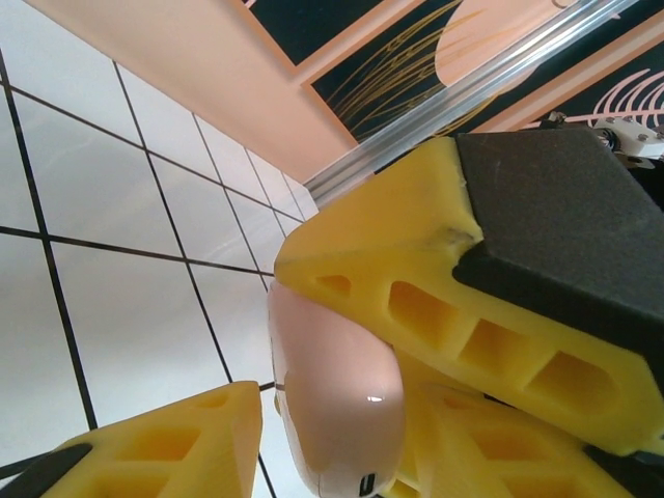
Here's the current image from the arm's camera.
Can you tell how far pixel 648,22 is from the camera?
It's 61.9 centimeters away.
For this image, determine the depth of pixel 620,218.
It's about 6.0 centimeters away.
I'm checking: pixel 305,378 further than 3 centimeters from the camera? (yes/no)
Yes
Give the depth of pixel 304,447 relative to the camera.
That's 7.3 centimeters.
